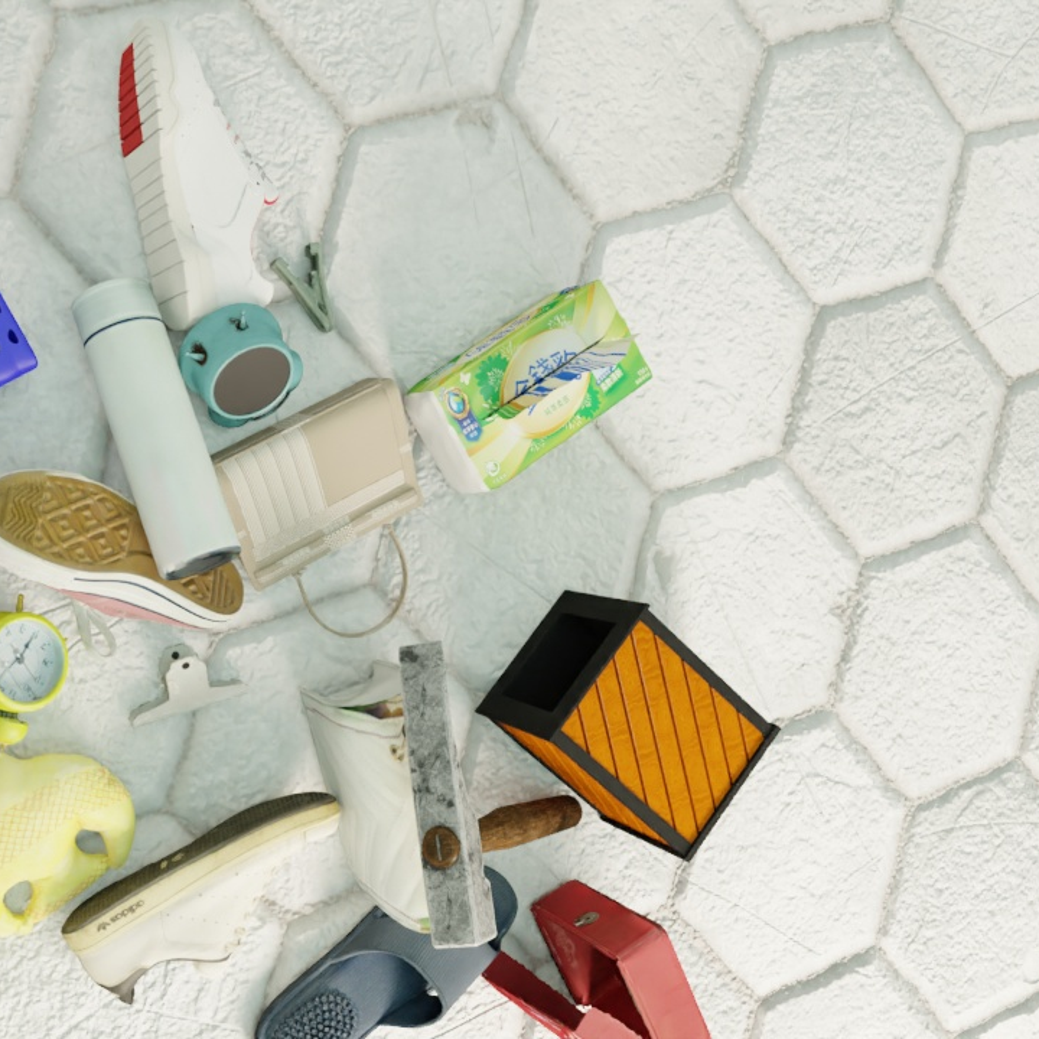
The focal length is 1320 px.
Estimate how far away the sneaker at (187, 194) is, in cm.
104.7
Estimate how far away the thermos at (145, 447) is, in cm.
101.5
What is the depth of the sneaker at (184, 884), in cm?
106.5
